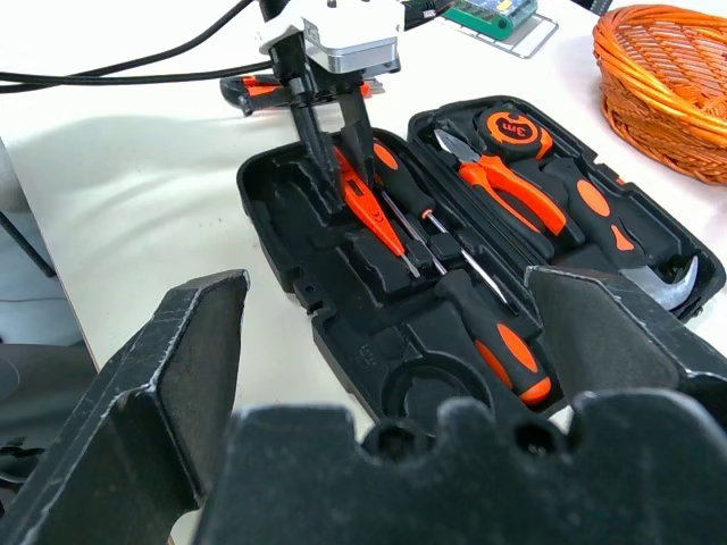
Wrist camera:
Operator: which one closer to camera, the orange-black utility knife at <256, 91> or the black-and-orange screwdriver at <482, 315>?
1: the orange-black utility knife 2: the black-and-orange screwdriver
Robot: 2
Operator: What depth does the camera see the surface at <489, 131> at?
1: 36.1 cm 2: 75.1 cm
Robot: 1
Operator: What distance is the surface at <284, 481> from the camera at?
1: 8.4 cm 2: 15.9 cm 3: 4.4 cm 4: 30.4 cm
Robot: 3
